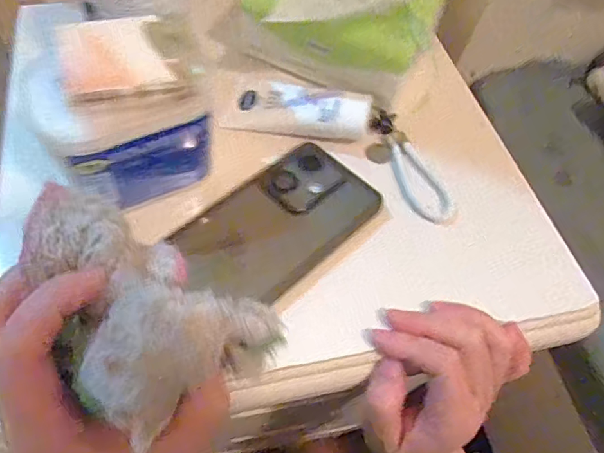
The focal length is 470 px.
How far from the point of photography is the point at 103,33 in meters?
0.254

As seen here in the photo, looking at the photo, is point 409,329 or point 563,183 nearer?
point 409,329

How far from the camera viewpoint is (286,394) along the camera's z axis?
0.284 meters

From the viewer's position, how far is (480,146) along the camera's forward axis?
0.404 m

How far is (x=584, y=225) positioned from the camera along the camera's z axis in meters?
0.540

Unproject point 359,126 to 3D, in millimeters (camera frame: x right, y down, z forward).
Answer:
(43, -75, 359)

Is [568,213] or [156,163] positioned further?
[568,213]

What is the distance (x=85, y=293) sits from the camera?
0.172 m

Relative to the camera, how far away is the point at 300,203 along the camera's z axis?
0.333m

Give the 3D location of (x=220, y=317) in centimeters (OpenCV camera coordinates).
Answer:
(-3.3, 3.6, 18.8)

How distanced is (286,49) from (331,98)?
6.6cm

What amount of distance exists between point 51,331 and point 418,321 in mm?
204

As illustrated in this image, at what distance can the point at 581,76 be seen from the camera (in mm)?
582

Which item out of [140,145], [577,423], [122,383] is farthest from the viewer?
[577,423]

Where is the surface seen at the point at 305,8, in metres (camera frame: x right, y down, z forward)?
(0.002, -0.167, 0.365)

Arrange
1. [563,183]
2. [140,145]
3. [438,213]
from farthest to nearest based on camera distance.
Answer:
[563,183] → [438,213] → [140,145]

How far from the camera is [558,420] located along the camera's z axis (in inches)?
18.22

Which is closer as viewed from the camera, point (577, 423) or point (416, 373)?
point (416, 373)

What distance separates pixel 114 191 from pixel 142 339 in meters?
0.151

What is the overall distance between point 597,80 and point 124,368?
23.46 inches

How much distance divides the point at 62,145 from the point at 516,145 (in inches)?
19.91

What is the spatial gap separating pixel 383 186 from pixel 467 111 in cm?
12.4

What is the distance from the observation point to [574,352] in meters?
0.428
